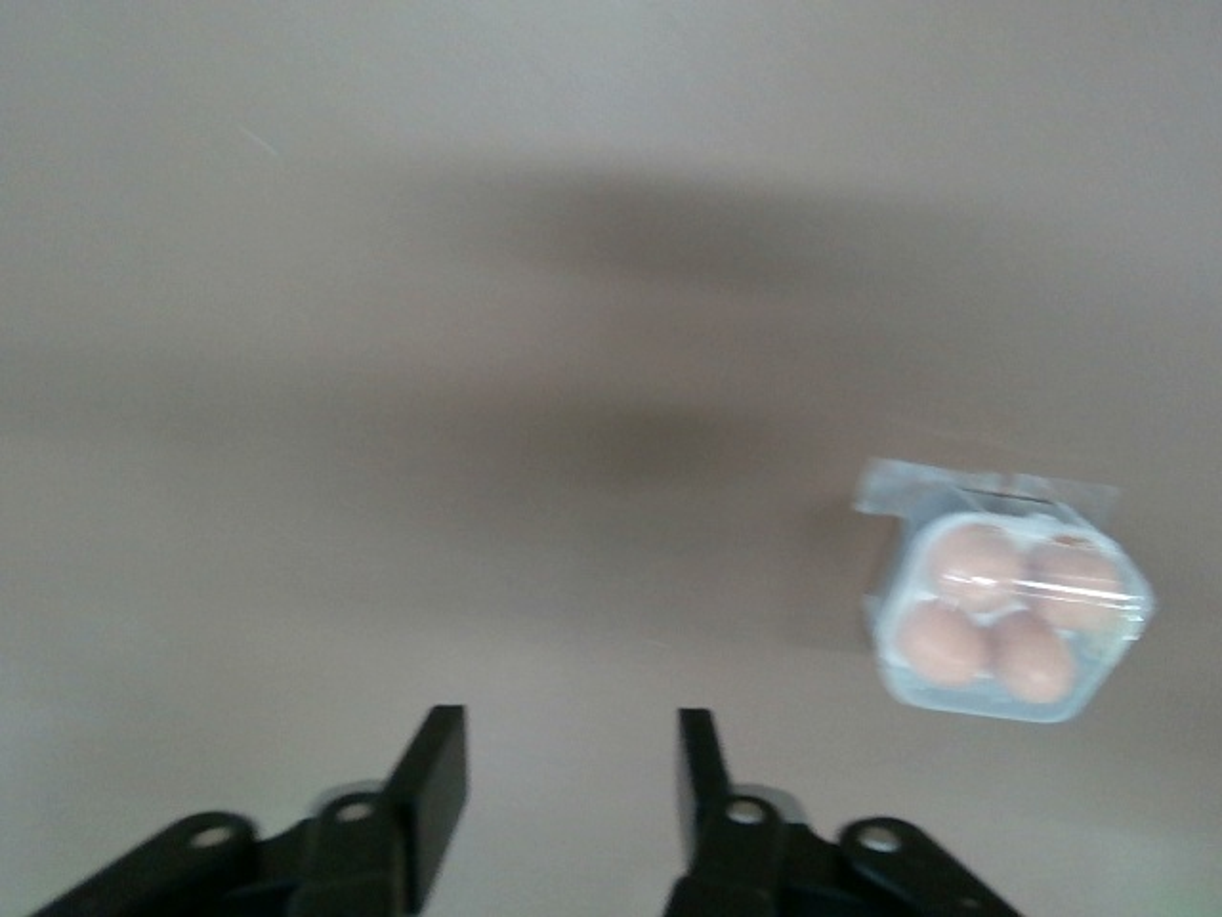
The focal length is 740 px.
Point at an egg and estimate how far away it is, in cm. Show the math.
Position in the image: (940, 640)
Edge pixels: (917, 673), (966, 617)
Size in the image = √((966 − 917)² + (673 − 617)²) = 74 px
True size ≈ 3.6 cm
Distance from the camera = focal length × true size ÷ size in the image = 740 × 3.6 ÷ 74 = 36.0 cm
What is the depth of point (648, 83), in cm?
28.9
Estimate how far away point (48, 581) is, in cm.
39.8
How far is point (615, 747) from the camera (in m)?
0.456
